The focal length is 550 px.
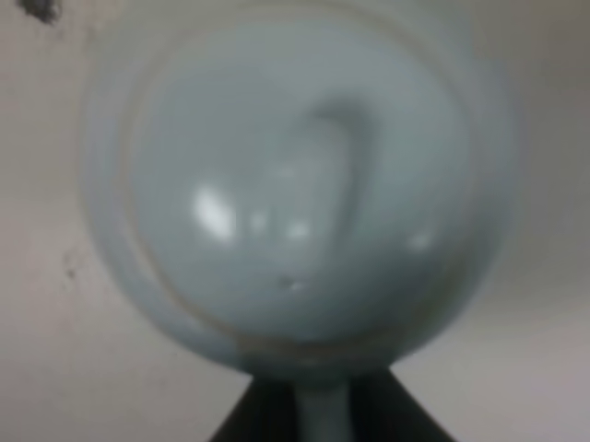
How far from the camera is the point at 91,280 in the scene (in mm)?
158

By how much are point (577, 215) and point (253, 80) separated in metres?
0.092

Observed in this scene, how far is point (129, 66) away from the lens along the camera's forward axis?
14.4 cm

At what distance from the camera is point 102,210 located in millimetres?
152

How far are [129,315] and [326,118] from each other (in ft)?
0.259

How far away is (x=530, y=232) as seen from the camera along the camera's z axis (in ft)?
0.494

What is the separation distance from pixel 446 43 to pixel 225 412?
0.391 feet

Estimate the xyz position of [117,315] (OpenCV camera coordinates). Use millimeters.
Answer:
(-50, 26, 160)

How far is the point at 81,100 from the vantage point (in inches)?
5.81

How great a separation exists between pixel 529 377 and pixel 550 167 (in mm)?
60

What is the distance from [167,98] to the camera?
0.466ft

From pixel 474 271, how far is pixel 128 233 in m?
0.095

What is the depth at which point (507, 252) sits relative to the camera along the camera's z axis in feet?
0.498

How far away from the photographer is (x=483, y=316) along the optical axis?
15.6 centimetres

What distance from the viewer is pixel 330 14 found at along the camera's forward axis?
0.456 ft

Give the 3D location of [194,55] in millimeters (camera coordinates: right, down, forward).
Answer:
(-25, -43, 141)

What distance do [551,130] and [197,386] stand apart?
0.395 ft

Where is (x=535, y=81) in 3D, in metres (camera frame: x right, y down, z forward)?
(0.061, -0.036, 0.142)
